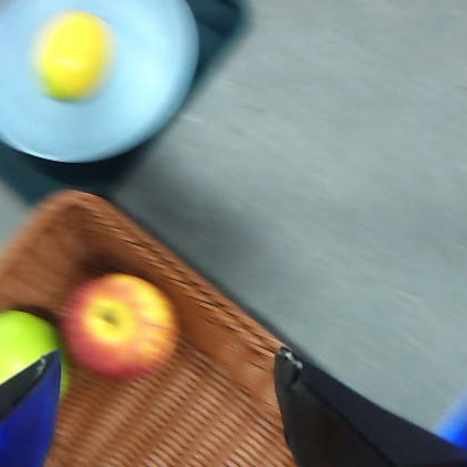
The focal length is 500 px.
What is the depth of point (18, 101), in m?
0.484
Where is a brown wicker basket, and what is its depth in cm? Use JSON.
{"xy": [178, 446], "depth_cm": 36.5}
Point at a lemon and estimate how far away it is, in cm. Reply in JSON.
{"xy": [74, 49], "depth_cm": 41.5}
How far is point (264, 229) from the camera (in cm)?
40.3
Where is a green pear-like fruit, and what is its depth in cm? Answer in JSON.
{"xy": [8, 340], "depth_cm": 34.6}
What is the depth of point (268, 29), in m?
0.451
